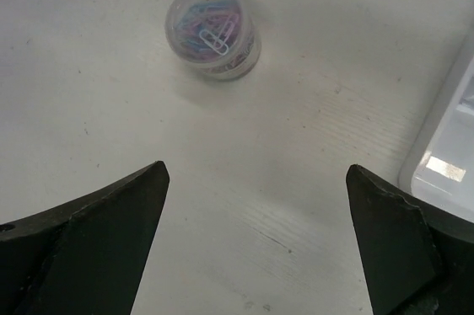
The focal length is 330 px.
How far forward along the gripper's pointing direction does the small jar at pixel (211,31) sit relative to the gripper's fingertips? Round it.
Looks like 12 cm.
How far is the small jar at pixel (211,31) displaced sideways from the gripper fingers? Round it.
Something like 4 cm to the left.
